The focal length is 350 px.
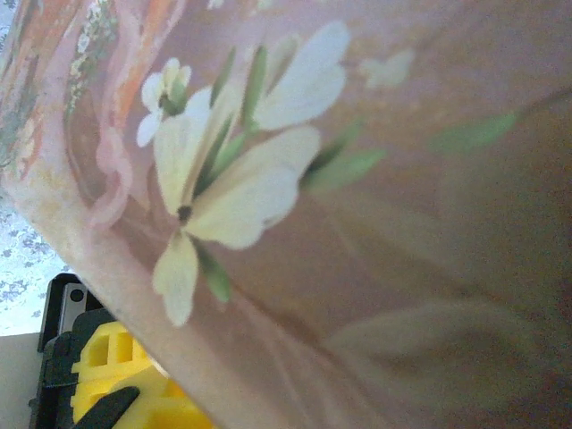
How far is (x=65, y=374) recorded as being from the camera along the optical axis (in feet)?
0.421

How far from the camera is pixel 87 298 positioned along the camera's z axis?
0.539 ft

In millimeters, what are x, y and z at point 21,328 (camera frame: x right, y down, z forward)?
(-439, 187, 570)

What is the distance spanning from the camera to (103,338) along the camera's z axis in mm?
126

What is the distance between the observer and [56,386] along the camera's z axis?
13.0cm

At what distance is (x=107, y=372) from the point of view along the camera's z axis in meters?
0.121

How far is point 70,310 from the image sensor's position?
159mm

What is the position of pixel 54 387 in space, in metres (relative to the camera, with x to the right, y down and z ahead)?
(-0.089, 0.066, 0.132)

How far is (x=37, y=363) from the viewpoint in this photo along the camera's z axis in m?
0.145

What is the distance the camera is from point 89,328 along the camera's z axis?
0.132m

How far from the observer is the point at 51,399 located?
132 mm
